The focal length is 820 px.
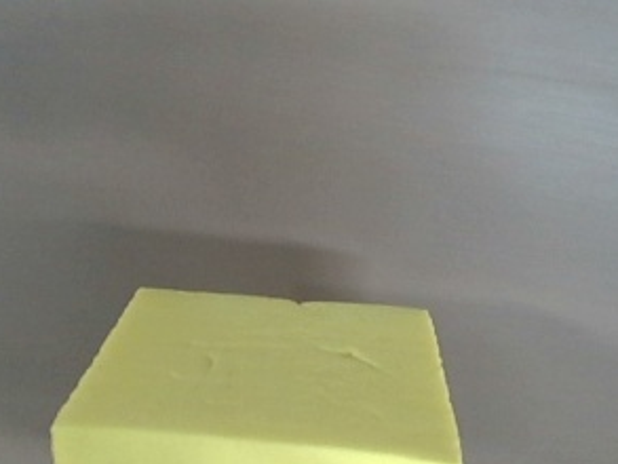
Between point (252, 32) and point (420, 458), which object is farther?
point (252, 32)

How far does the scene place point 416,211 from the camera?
22.0cm

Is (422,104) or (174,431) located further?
(422,104)

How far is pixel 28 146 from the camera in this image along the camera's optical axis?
0.732ft

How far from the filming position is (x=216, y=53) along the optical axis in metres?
0.215

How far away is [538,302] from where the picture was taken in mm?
222

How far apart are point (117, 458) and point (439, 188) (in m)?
0.127

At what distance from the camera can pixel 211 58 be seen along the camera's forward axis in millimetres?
216

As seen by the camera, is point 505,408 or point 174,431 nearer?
point 174,431

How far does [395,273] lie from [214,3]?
8.6 cm

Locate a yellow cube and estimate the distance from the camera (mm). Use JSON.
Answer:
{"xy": [258, 448], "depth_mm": 117}

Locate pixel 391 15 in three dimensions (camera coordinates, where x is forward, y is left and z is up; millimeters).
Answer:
(211, -21, 56)

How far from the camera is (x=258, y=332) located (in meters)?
0.152

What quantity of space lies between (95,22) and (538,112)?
0.390ft

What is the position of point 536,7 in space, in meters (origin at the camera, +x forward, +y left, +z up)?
(0.208, -0.058, 0.057)

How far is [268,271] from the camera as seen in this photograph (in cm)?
22.5

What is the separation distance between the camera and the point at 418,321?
16.4 centimetres
